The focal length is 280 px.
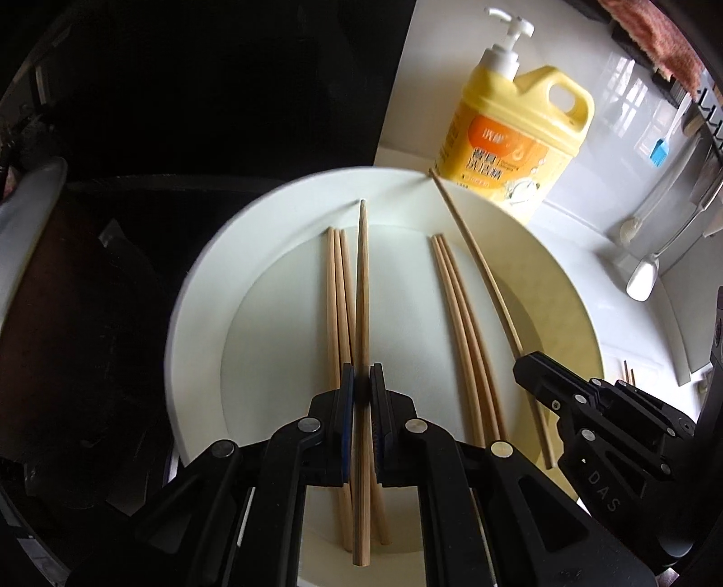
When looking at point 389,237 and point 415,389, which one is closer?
point 415,389

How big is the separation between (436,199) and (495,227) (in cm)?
5.9

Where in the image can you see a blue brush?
(660, 154)

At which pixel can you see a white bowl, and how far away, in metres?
(204,294), 0.138 metres

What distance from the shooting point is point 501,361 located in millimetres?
202

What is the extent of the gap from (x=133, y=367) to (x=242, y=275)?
3.93 inches

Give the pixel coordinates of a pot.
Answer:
(27, 253)

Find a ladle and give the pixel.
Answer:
[644, 280]

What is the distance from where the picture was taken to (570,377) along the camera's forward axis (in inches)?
4.51

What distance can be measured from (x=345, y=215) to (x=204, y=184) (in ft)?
0.631

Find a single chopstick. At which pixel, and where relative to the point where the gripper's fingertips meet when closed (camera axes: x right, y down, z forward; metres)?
(362, 294), offset (0.000, -0.040, 0.037)

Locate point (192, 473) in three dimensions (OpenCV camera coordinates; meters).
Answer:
(-0.045, 0.045, 0.053)

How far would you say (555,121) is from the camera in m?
0.169

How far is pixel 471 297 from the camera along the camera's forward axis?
0.743 ft

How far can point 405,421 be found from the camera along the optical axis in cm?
8.0

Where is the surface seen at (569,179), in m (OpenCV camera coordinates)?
(0.304, -0.179, 0.292)

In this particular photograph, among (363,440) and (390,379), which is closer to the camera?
(363,440)

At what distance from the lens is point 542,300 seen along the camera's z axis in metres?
0.213

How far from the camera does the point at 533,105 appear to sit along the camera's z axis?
16.3cm

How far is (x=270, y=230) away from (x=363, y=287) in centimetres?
7.9

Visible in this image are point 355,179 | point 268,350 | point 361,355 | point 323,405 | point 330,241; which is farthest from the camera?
point 330,241

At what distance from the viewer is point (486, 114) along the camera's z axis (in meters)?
0.182
